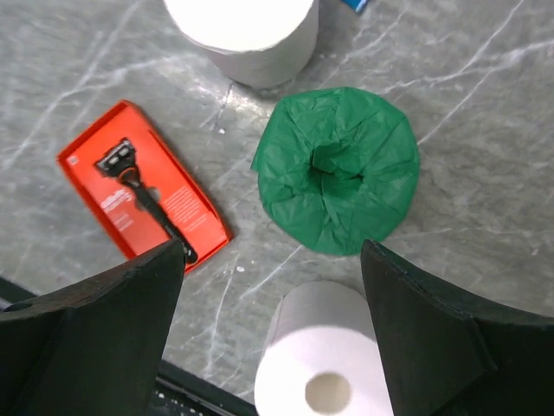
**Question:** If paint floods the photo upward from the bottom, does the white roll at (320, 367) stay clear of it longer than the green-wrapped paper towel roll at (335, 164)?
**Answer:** No.

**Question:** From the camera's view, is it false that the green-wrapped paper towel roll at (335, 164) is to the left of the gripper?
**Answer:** Yes.

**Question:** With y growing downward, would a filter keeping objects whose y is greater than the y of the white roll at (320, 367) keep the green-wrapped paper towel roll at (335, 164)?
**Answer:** No.

